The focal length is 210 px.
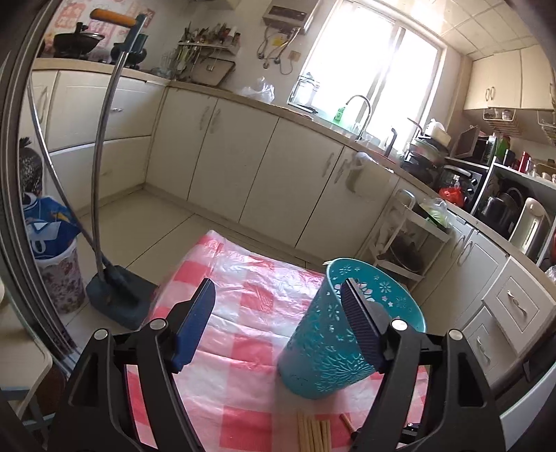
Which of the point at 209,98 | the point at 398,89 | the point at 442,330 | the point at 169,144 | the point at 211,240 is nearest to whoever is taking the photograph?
the point at 211,240

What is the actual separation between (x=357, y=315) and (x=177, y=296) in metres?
0.266

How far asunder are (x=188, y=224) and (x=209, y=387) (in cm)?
112.8

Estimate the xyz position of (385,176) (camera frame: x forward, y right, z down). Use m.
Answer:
(0.925, 0.529, -0.244)

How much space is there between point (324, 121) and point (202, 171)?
0.983 meters

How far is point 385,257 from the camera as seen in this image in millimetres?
971

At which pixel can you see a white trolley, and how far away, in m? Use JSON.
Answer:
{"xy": [410, 243], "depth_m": 1.059}

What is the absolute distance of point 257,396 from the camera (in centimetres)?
19.3

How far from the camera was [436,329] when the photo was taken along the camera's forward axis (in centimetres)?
74.1

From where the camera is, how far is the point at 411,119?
4.561ft

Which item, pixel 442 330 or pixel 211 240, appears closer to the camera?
pixel 211 240

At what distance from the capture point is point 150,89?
0.858 metres

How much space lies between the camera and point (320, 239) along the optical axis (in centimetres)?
124.6

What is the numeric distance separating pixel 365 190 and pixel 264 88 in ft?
2.764

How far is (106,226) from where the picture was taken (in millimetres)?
859

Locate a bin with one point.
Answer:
(58, 257)

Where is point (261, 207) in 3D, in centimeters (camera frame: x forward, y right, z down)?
(122.7, -8.8, -10.7)

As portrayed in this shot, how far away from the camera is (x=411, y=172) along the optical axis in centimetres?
131.7

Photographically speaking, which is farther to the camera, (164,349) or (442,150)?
(442,150)
